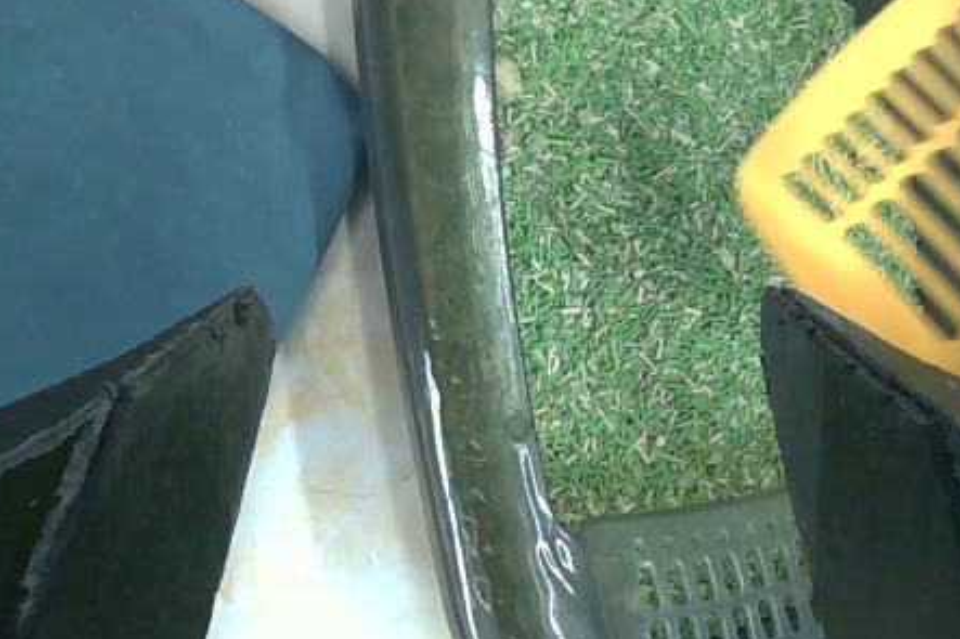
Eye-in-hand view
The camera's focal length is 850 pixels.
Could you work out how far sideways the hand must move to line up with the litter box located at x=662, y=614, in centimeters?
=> right 4.5 cm
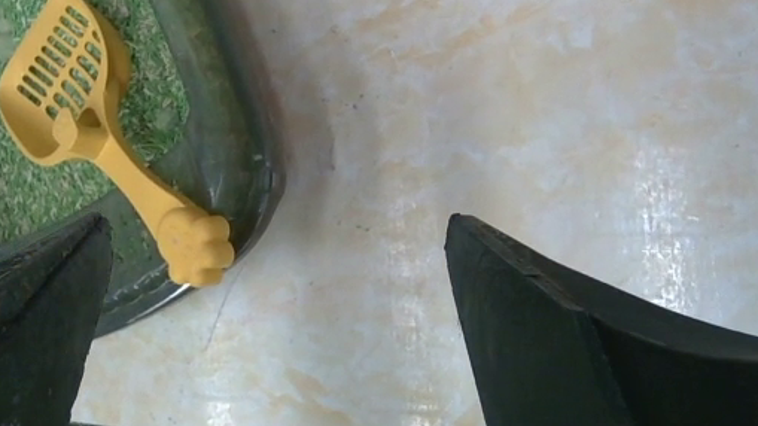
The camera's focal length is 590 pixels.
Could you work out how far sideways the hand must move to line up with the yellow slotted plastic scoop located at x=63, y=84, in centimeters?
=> left 16.0 cm
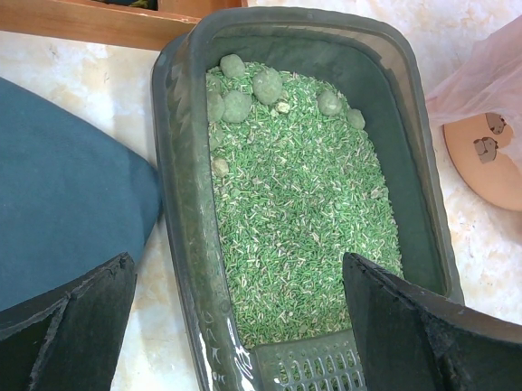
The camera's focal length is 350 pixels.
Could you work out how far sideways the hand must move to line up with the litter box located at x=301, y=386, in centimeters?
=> right 4.7 cm
